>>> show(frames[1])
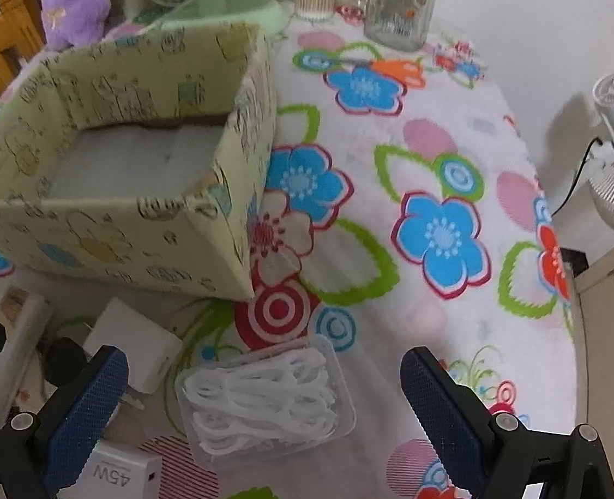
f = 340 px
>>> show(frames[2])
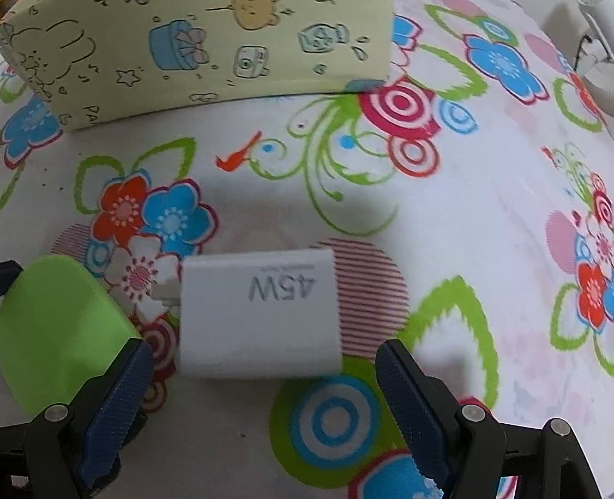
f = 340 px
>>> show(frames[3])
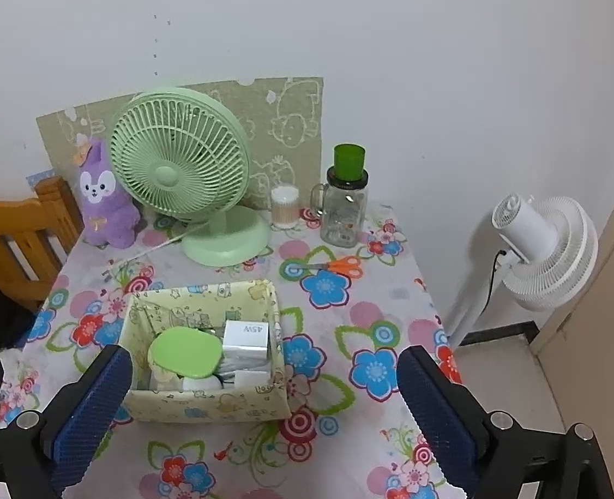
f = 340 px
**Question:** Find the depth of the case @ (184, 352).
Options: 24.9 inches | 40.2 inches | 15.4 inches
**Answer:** 15.4 inches

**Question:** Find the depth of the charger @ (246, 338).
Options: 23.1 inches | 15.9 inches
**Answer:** 15.9 inches

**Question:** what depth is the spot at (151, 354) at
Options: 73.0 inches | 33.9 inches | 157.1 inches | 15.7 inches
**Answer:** 15.7 inches

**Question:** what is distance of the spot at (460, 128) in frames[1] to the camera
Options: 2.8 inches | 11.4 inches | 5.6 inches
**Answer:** 11.4 inches

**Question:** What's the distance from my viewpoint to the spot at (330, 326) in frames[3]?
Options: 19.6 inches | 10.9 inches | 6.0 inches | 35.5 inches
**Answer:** 19.6 inches

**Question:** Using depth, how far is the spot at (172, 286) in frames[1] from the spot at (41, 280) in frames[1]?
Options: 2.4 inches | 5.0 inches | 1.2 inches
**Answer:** 5.0 inches

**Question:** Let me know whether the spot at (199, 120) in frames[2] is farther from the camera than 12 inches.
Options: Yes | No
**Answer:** No

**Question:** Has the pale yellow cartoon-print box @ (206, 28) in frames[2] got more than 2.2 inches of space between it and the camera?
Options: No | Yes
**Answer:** Yes

